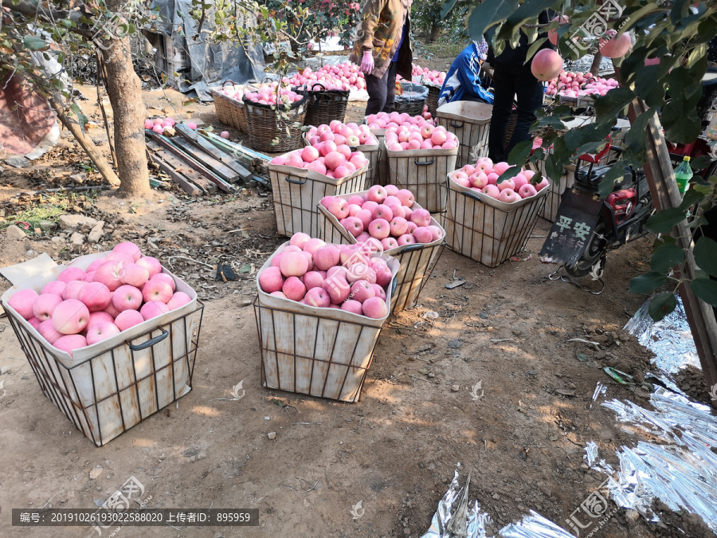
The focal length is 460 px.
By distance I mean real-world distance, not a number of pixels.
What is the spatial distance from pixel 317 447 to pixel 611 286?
9.07 feet

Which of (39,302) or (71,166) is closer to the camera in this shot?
(39,302)

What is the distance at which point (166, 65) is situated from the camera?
8.73 metres

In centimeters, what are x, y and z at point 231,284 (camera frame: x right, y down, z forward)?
(-100, 12, 363)

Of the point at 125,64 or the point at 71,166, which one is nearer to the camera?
the point at 125,64

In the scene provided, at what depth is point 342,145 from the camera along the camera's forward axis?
13.6 ft

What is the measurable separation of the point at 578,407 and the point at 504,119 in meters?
3.13

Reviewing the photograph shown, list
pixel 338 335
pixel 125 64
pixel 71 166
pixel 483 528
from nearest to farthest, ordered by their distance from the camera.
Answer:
pixel 483 528, pixel 338 335, pixel 125 64, pixel 71 166

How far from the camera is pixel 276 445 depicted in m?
2.26

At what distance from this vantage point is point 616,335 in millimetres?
3141

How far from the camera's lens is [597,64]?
7.32 metres

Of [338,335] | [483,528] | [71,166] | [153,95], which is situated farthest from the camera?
[153,95]

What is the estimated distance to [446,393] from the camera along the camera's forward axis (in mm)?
2611

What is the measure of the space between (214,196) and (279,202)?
4.28 ft

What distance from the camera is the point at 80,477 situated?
2.07 meters

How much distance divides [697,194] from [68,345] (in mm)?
2314

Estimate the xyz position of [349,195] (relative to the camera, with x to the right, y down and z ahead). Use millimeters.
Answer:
(-66, -531, 3355)

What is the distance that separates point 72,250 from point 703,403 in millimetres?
4434

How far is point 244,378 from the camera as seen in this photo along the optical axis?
8.82 feet

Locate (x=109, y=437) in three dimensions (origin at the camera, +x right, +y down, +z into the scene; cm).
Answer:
(-120, 81, 223)

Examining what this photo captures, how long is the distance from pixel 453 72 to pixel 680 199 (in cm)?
404

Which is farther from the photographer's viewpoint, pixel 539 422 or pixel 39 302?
pixel 539 422

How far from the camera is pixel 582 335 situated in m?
3.16
